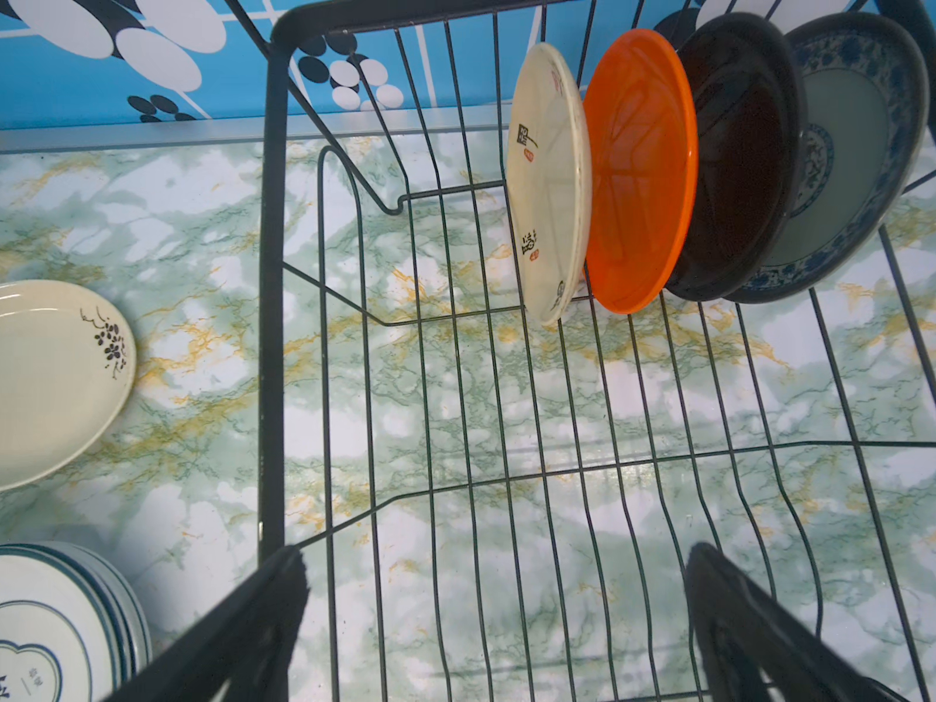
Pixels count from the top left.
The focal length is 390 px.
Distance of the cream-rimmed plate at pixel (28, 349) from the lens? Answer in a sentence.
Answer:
The camera is 0.317 m from the cream-rimmed plate at pixel (28, 349).
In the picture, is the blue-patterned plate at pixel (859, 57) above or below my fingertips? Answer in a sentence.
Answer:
The blue-patterned plate at pixel (859, 57) appears above the fingertips in the picture.
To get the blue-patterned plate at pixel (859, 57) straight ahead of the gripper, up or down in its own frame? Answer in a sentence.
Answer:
In the gripper frame, the vertical direction toward the blue-patterned plate at pixel (859, 57) is up.
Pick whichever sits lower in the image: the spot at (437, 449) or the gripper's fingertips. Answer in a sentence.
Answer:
The gripper's fingertips are lower in the image.
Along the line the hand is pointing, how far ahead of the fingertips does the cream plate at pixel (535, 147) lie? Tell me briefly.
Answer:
0.234 m forward.
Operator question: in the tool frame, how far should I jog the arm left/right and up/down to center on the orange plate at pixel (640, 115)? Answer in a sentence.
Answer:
Aligning the claw with the orange plate at pixel (640, 115) in the gripper's frame takes 0.088 m right and 0.097 m up.
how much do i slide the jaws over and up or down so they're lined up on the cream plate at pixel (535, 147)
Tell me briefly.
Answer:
Roughly 0.032 m right and 0.080 m up.
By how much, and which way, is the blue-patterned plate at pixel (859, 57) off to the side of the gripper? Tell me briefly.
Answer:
0.191 m right, approximately.
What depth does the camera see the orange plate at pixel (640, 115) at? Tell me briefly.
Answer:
0.228 m.
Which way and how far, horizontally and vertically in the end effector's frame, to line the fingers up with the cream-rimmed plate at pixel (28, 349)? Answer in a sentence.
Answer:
Aligning the claw with the cream-rimmed plate at pixel (28, 349) in the gripper's own frame takes 0.373 m left and 0.057 m down.
